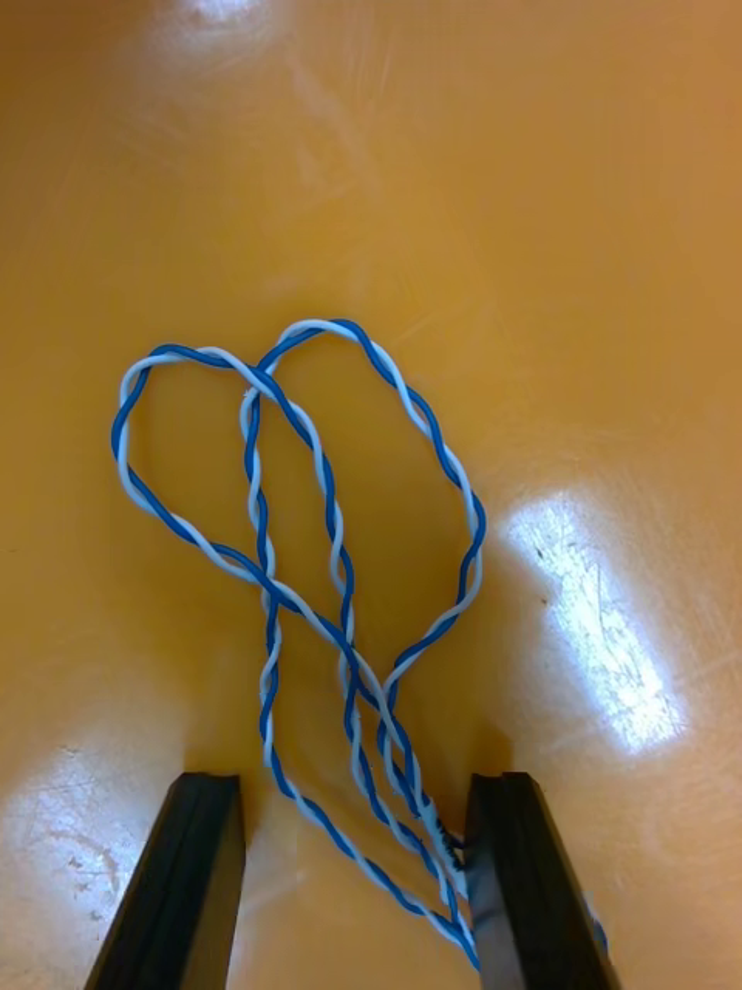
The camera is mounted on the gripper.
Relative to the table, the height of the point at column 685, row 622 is 0 mm.
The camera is 86 mm above the table.
